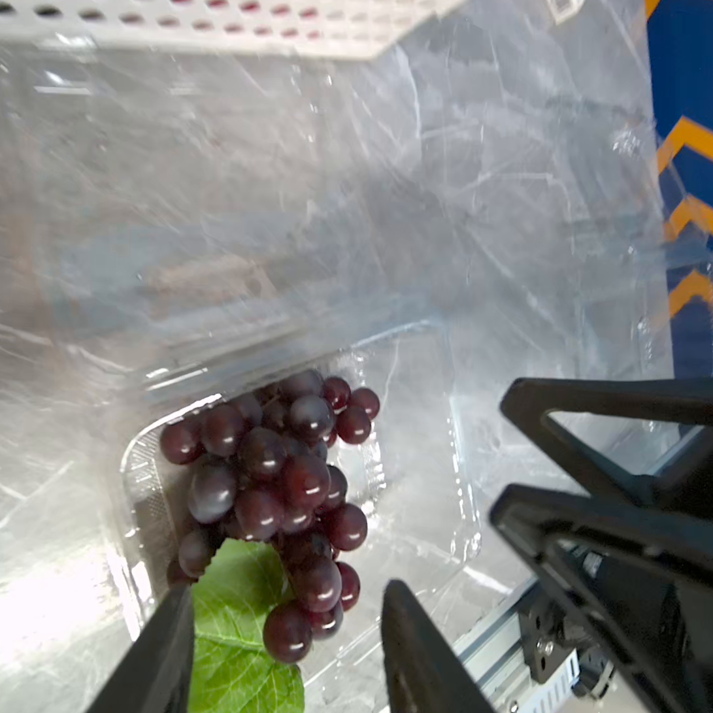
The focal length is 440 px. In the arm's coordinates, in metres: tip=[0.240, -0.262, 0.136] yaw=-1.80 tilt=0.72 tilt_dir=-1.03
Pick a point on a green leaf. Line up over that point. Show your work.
Green leaf: at (246, 697)
Spot straight below the gripper: (147, 480)
Error right in the image ≈ 0.022 m
Error up in the image ≈ -0.066 m
Image right, in the arm's axes = (cos(yaw), sin(yaw)) = (cos(-1.80), sin(-1.80)) = (-0.227, -0.974)
Image up, in the arm's axes = (-sin(yaw), cos(yaw)) = (0.974, -0.227)
Move = error right * image right + error up * image up = 0.022 * (-0.227, -0.974) + (-0.066) * (0.974, -0.227) = (-0.069, -0.006) m
Target = tip + move = (0.240, -0.262) + (-0.069, -0.006) = (0.171, -0.268) m
Length of the move = sqrt((-0.069)^2 + (-0.006)^2) = 0.069 m
Lined up before moving (within 0.02 m)? 0.069 >= 0.02, so no
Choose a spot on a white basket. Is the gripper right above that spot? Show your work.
White basket: at (312, 14)
Spot straight below the gripper: (147, 480)
Error right in the image ≈ 0.053 m
Error up in the image ≈ 0.184 m
Image right, in the arm's axes = (cos(yaw), sin(yaw)) = (cos(-1.80), sin(-1.80)) = (-0.227, -0.974)
Image up, in the arm's axes = (-sin(yaw), cos(yaw)) = (0.974, -0.227)
Move = error right * image right + error up * image up = 0.053 * (-0.227, -0.974) + 0.184 * (0.974, -0.227) = (0.167, -0.093) m
Target = tip + move = (0.240, -0.262) + (0.167, -0.093) = (0.407, -0.355) m
Length of the move = sqrt(0.167^2 + (-0.093)^2) = 0.191 m
Lined up (within 0.02 m)? 0.191 >= 0.02, so no
